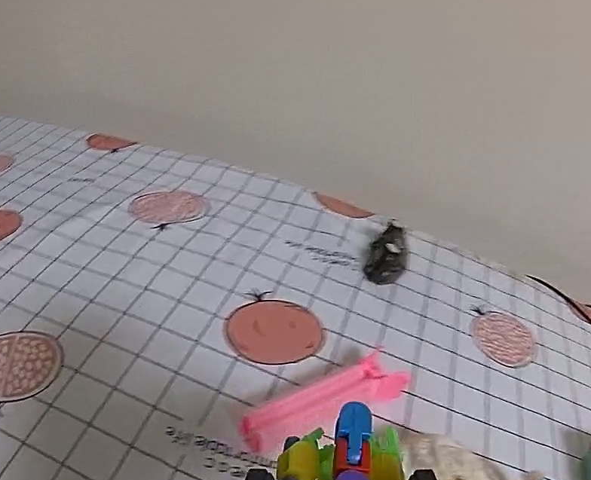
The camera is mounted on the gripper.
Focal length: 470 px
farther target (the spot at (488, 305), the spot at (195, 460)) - The spot at (488, 305).
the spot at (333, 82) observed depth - 48.1 cm.
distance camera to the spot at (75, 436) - 22.1 cm.
